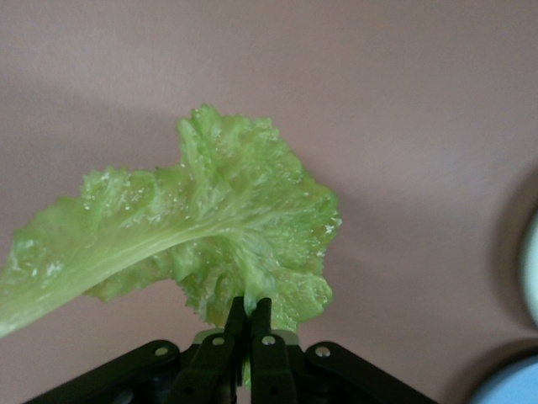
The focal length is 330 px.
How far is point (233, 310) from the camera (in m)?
0.146
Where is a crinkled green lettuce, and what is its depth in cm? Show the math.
Position in the image: (230, 222)
Edge pixels: (29, 222), (338, 215)
Span in pixels = sqrt((338 - 29)^2 + (222 - 215)^2) = 309 px
Real span ≈ 13.3 cm
Distance = focal length * real span / span in pixels = 330 * 13.3 / 309 = 14.2 cm
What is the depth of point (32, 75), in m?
0.240
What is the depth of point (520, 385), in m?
0.315
